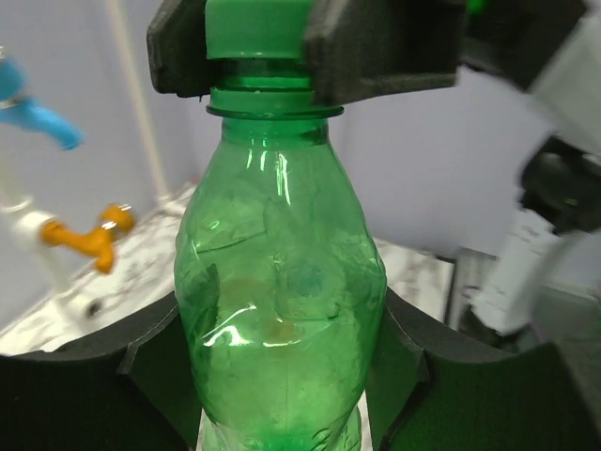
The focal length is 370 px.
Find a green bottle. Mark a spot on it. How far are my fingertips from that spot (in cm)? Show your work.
Where the fingertips would meet: pixel (286, 276), depth ≈ 14.9 cm
Green bottle: pixel (280, 277), depth ≈ 8.4 cm
Ahead = object depth - fingertip depth = 8.4 - 14.9 = -6.5 cm
Right of the fingertips ≈ 0.1 cm
Down from the fingertips ≈ -0.8 cm
Straight-line distance = sqrt(ahead^2 + right^2 + down^2) = sqrt((-6.5)^2 + 0.1^2 + (-0.8)^2) = 6.5 cm
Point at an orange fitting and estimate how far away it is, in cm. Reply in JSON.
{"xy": [117, 221], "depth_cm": 42.0}
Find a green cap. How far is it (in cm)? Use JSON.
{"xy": [245, 28], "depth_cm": 7.2}
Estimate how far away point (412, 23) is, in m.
0.106
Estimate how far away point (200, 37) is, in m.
0.079
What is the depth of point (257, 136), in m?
0.081
